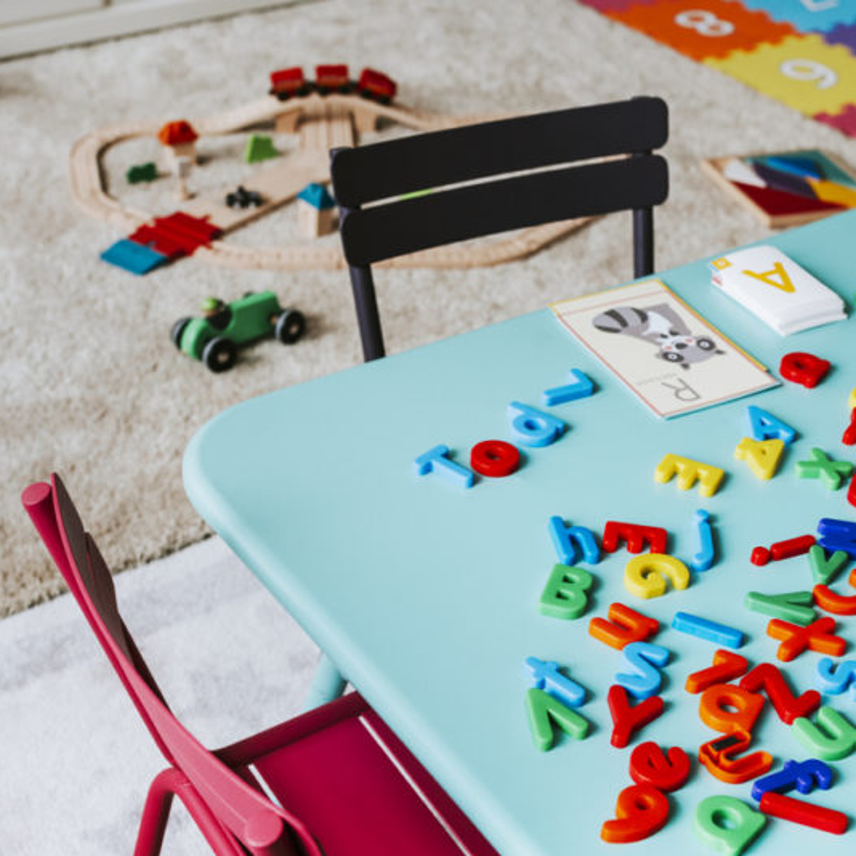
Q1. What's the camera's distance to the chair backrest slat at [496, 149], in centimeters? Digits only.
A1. 144.1

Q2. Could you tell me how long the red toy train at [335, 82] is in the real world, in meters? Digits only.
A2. 0.180

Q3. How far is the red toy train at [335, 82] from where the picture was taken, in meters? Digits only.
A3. 2.497

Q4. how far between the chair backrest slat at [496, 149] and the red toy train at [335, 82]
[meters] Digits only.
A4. 1.136

